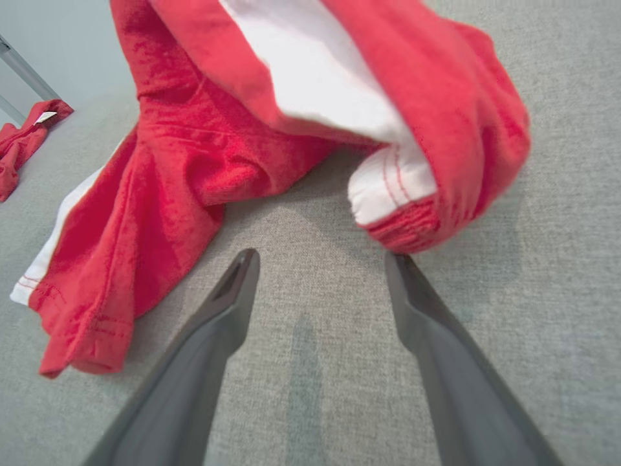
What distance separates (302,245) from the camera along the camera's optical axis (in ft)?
0.480

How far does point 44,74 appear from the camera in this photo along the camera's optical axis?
0.858 m

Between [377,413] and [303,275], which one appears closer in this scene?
[377,413]

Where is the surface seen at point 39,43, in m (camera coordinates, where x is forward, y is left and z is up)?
(0.782, 0.697, 0.487)

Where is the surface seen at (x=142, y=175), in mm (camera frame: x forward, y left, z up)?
(147, 78, 27)

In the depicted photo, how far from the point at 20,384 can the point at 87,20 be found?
86.4 centimetres

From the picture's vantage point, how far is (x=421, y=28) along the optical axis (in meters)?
0.076

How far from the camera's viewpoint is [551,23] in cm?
17.5

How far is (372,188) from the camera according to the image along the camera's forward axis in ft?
0.273

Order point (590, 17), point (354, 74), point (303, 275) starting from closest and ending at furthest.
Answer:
point (354, 74), point (303, 275), point (590, 17)

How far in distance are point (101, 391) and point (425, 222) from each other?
0.170 m

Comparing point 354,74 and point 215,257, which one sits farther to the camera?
point 215,257

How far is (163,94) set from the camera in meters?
0.149

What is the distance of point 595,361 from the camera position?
0.089 meters

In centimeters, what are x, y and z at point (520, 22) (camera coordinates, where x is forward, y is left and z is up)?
(18.6, -12.7, 12.7)

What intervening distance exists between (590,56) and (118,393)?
27.9cm

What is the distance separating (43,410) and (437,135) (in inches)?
8.97

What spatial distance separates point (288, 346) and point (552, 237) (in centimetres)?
10.4

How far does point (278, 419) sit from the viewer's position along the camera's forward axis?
0.377ft

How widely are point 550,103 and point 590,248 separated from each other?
0.074 m

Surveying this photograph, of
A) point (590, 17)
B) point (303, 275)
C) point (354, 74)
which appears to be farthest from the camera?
point (590, 17)

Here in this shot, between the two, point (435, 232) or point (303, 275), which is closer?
point (435, 232)

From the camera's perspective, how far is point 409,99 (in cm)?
7.2
